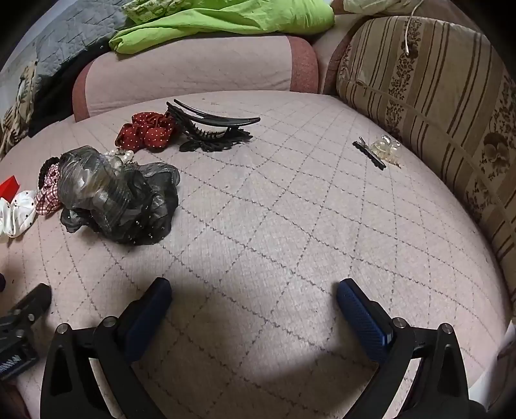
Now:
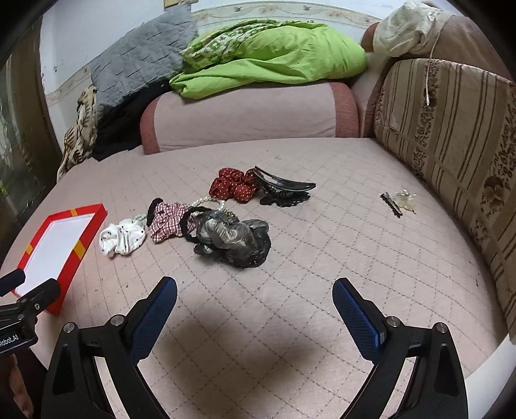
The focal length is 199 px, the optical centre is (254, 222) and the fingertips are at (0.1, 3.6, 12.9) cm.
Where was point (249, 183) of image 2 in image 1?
[164, 123]
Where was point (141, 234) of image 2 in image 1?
[31, 208]
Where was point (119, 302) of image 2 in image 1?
out of view
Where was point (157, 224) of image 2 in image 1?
[43, 190]
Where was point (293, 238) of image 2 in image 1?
[222, 192]
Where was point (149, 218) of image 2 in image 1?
[41, 184]
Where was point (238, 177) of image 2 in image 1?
[155, 120]
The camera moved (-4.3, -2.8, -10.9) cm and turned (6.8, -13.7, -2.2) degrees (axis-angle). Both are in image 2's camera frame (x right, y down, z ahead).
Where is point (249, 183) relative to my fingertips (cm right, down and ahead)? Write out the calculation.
Match in image 1: (164, 123)
Lens distortion: too large to triangulate
Estimated depth ≈ 34.1 cm
Right of the camera ≈ -1.0 cm
Down from the camera ≈ -6.8 cm
Offset = (right, down, depth) - fingertips = (-1.0, -6.8, 34.1) - (0.1, 3.6, 12.9) = (-1.1, -10.4, 21.2) cm
Between the fingers? no
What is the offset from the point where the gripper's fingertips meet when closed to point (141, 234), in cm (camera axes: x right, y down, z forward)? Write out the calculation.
Match in image 1: (31, 208)
Lens distortion: too large to triangulate
Estimated depth ≈ 28.3 cm
Right of the camera ≈ -18.2 cm
Down from the camera ≈ 2.0 cm
Offset = (right, down, depth) - fingertips = (-18.2, 2.0, 28.3) - (0.1, 3.6, 12.9) = (-18.3, -1.6, 15.4) cm
Between the fingers? no
